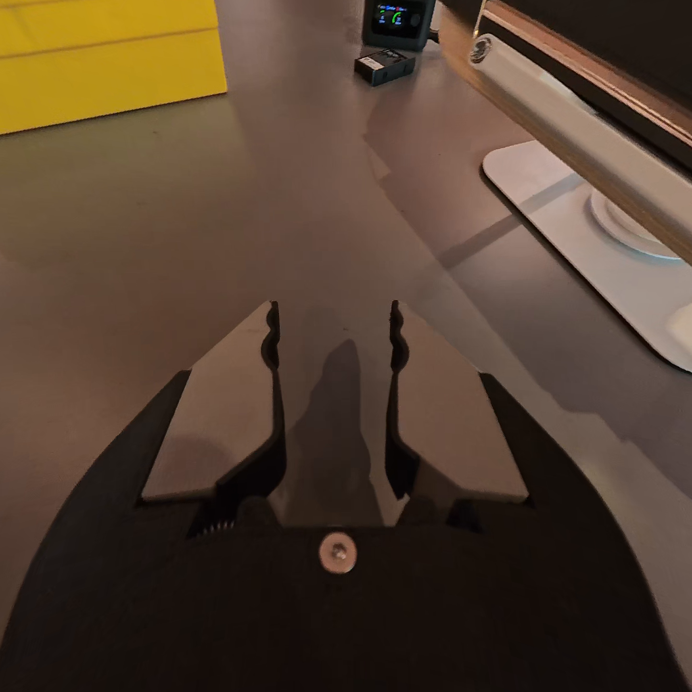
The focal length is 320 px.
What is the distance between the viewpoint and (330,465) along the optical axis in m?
0.162

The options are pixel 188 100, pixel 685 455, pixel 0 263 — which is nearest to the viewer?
pixel 685 455

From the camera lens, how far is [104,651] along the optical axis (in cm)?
4.1

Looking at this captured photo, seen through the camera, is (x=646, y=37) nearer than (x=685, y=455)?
Yes

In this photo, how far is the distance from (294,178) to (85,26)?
185 mm

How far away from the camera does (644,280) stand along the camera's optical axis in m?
0.222

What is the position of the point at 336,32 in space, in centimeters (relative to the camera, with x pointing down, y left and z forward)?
(-38.7, 1.3, 37.6)

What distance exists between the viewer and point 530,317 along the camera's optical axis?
0.209 metres

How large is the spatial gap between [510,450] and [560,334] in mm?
167

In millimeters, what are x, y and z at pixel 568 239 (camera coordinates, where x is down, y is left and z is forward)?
(-79, -161, 236)

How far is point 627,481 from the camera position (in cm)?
16.8

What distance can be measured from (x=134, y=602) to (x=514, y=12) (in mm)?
281

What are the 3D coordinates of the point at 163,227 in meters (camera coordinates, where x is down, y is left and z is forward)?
(-0.086, 0.133, 0.223)

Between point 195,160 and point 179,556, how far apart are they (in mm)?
297

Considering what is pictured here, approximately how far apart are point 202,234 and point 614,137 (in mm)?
234

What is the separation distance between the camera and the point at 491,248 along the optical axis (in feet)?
0.764

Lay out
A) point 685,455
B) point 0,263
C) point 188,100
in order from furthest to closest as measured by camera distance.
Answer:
point 188,100, point 0,263, point 685,455

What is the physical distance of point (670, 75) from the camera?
5.27 inches

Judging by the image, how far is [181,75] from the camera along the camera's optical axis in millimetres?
273

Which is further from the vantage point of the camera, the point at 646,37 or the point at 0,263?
the point at 0,263

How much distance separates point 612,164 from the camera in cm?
13.8

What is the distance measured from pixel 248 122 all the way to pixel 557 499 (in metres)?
0.349

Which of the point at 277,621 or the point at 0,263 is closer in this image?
the point at 277,621
